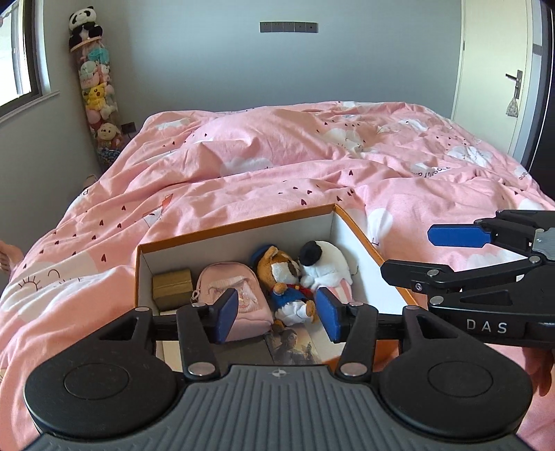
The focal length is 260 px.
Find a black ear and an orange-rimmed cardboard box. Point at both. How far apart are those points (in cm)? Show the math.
Black ear: pixel (311, 252), depth: about 34.0 cm
Orange-rimmed cardboard box: pixel (193, 251), depth: about 34.8 cm
Offset across the image: about 16.2 cm
Depth offset = 34.8 - 34.0 = 0.8 cm
Distance = sqrt(offset across the image^2 + depth offset^2) = sqrt(16.2^2 + 0.8^2) = 16.2 cm
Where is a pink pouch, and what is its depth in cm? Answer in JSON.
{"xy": [255, 320], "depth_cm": 29.9}
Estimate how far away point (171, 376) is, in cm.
5.4
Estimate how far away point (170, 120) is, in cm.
97.1
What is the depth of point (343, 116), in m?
1.038
